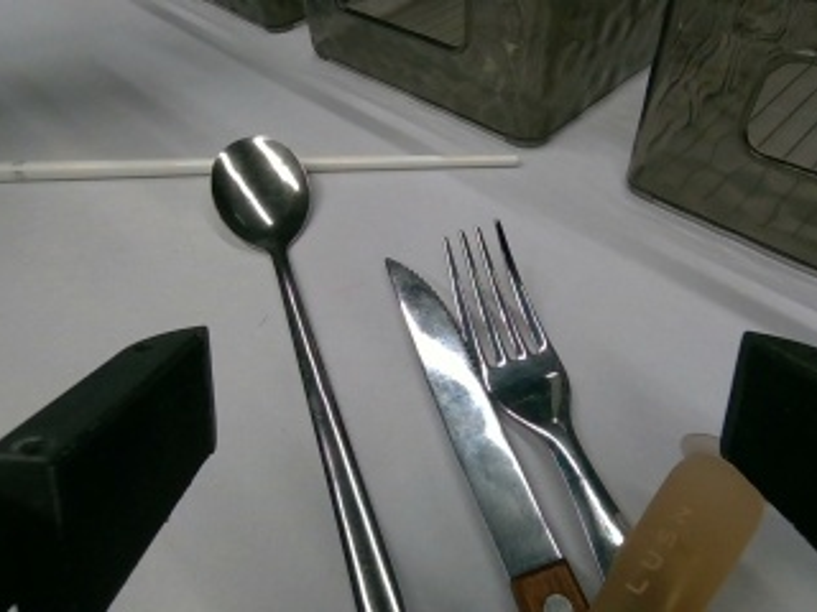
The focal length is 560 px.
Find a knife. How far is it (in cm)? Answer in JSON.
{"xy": [545, 585], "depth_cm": 11.6}
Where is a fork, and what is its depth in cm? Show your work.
Pixel: (522, 371)
Edges: (509, 415), (568, 389)
Size in pixels = sqrt((568 - 509)**2 + (415 - 389)**2) = 64 px
True size ~ 1.8 cm
Depth = focal length * true size / size in pixels = 560 * 1.8 / 64 = 15.8 cm
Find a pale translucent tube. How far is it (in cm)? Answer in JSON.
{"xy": [85, 169], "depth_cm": 24.6}
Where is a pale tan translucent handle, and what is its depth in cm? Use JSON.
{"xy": [688, 541], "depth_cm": 10.4}
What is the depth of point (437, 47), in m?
0.229
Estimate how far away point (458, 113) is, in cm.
24.4
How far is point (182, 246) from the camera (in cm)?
20.8
